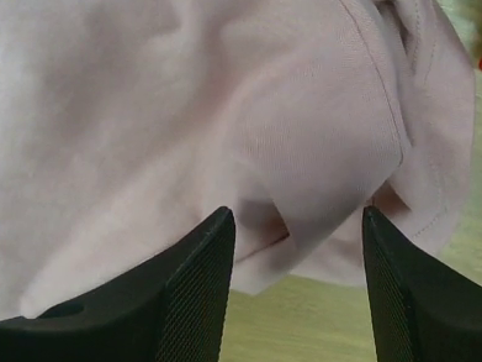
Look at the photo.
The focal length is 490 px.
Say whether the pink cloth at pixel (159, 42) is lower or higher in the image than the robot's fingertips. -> higher
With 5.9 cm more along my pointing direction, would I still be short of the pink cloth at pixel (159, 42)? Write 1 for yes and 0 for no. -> 0
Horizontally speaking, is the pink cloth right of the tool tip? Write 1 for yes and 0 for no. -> 0
